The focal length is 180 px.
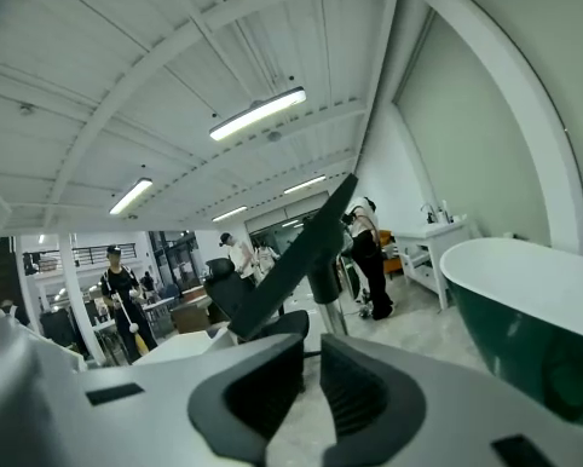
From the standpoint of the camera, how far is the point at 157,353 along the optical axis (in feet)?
3.953

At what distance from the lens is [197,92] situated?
1596 millimetres

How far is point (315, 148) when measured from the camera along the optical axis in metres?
3.700

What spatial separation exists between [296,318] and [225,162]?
266.8 centimetres

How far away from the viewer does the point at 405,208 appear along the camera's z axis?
2583 mm

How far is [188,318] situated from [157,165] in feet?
7.645

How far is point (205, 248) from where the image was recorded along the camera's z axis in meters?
4.646

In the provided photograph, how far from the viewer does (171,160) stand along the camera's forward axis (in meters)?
2.544

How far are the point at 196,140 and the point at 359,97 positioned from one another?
98.84 inches

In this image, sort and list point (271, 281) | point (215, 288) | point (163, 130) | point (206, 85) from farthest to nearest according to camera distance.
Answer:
point (163, 130) > point (206, 85) > point (215, 288) > point (271, 281)

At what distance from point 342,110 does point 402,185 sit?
147.8cm

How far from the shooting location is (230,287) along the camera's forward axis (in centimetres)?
145.6

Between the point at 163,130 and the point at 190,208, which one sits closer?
the point at 163,130

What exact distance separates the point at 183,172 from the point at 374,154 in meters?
3.581

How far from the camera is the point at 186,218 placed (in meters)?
4.196

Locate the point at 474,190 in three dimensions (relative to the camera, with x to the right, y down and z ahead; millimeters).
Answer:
(1692, -430, 1208)

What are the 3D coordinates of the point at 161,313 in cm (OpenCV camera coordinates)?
(-325.7, 193.2, 384.4)

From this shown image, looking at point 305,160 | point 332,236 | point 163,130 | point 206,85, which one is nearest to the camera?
point 332,236

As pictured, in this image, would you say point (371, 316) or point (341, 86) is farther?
point (341, 86)

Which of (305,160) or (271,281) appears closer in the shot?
(271,281)

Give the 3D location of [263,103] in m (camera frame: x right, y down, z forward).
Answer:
(-0.324, -1.377, 1.726)

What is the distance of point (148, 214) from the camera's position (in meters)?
3.877

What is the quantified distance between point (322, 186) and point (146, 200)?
12.668ft
